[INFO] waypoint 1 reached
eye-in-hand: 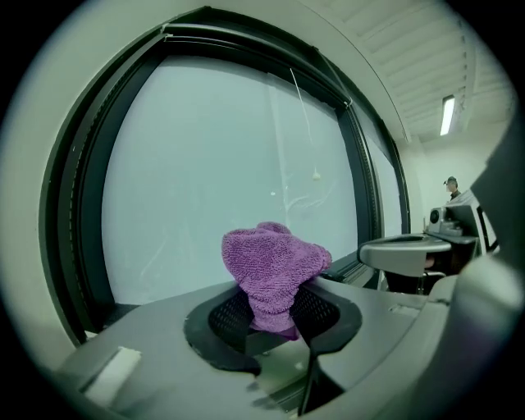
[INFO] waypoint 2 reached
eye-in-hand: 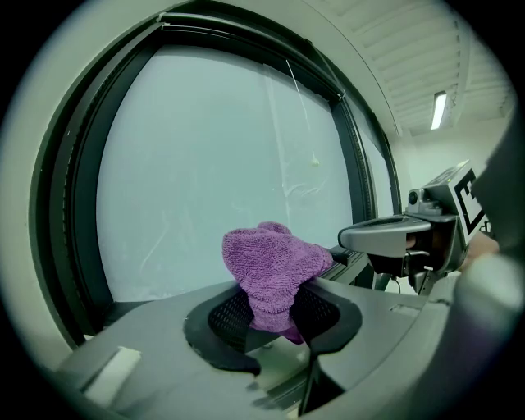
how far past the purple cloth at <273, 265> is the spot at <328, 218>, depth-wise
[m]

Approximately 0.313 meters

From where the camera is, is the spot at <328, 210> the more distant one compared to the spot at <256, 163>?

Yes

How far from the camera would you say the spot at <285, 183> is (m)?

Approximately 0.307 meters

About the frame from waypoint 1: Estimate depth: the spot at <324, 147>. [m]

Approximately 0.403 meters

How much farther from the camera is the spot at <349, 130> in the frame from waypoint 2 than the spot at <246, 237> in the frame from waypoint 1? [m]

0.364 meters

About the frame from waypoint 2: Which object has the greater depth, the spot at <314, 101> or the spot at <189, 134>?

The spot at <314, 101>

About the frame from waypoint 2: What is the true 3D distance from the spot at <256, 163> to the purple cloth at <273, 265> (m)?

Approximately 0.244 meters

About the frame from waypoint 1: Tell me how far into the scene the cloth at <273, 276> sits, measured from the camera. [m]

Approximately 0.076 meters

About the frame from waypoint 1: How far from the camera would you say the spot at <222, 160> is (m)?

Approximately 0.243 meters

